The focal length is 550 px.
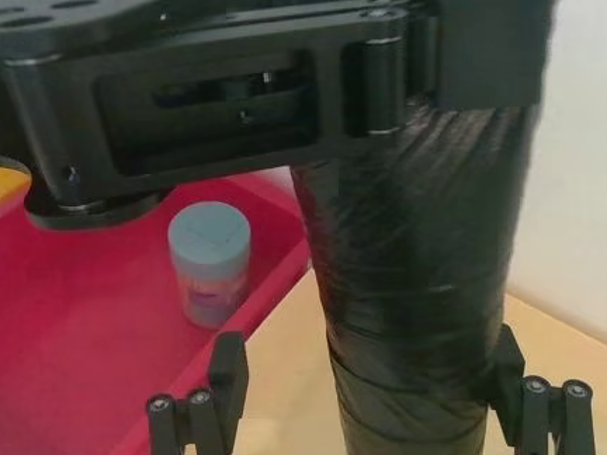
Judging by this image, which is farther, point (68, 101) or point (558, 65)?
point (558, 65)

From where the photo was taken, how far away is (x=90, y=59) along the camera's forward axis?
0.250 feet

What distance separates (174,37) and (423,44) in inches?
1.50

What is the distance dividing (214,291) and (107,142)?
0.883ft

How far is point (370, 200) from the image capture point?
0.10 meters

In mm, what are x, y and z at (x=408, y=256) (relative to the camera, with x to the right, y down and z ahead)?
(20, 5, 102)

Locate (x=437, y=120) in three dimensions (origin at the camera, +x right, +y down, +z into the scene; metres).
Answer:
(0.023, -0.018, 0.094)

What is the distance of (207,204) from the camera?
348 mm

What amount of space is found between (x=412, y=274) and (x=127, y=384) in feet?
0.99

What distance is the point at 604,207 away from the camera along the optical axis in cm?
28.2

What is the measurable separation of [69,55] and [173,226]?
0.26 m

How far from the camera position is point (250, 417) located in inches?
13.75

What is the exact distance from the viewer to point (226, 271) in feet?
1.09

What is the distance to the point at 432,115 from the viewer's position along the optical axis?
9.4 centimetres

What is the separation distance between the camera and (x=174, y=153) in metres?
0.09

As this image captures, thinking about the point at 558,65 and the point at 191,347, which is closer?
the point at 558,65

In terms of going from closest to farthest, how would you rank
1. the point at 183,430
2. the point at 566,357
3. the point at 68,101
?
1. the point at 68,101
2. the point at 183,430
3. the point at 566,357

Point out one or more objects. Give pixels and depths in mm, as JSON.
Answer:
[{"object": "garbage bag", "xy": [422, 257], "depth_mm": 102}]
